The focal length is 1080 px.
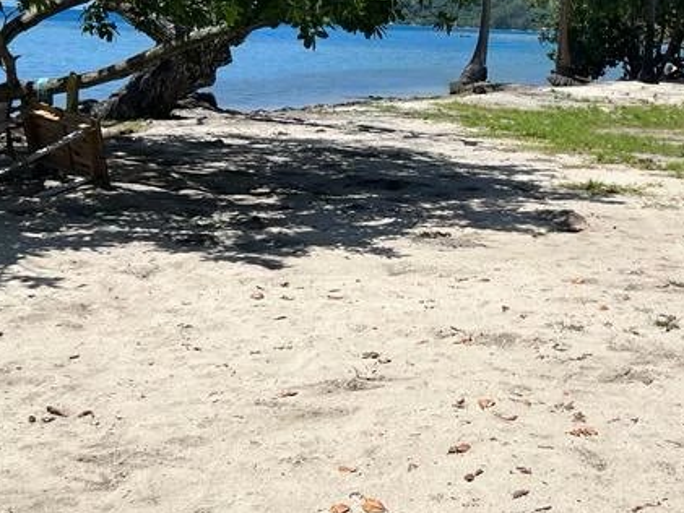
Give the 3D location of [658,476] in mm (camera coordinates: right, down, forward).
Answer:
(1352, 946, 4602)

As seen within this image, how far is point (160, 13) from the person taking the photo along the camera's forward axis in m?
11.2

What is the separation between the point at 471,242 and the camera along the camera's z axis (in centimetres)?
975

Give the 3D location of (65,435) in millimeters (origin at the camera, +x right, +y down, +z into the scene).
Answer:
(-1196, 778, 5252)

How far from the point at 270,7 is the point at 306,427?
6290 mm

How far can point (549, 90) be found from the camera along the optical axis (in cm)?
3337

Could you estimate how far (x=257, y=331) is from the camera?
6895mm

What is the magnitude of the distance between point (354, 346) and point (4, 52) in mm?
7327

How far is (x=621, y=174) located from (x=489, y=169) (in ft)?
6.14

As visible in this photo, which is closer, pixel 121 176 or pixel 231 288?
pixel 231 288

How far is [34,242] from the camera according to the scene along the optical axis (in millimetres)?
9432

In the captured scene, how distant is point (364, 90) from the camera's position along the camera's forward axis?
49.0m

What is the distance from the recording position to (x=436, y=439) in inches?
199

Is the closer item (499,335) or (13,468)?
(13,468)

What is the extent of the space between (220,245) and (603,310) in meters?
3.64

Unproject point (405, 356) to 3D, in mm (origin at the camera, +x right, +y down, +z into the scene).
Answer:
(370, 561, 6279)

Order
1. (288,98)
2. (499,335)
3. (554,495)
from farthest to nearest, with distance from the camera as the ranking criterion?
(288,98) → (499,335) → (554,495)

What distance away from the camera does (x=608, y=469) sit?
15.3 ft

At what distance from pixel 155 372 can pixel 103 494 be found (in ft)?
5.01

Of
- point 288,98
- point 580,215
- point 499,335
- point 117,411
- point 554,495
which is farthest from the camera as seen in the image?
point 288,98

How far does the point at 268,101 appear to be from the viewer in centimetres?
3931

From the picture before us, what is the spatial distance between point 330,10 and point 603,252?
3863 millimetres

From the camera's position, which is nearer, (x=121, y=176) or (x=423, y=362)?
(x=423, y=362)
